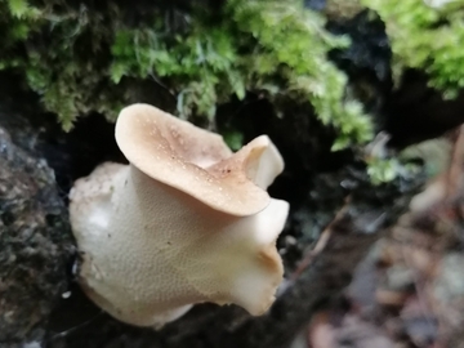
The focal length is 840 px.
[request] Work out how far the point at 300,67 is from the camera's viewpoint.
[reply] Estimated at 21.1 cm.
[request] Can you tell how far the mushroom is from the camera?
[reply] I'd estimate 18.1 cm.
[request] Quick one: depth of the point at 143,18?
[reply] Somewhere near 21.5 cm.
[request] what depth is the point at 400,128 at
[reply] 22.7 cm, roughly.
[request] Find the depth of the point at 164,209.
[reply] That's 18.1 cm.
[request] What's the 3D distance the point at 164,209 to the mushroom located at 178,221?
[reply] Just about 0.4 cm.
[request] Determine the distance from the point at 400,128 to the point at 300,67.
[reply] 3.6 cm or so.
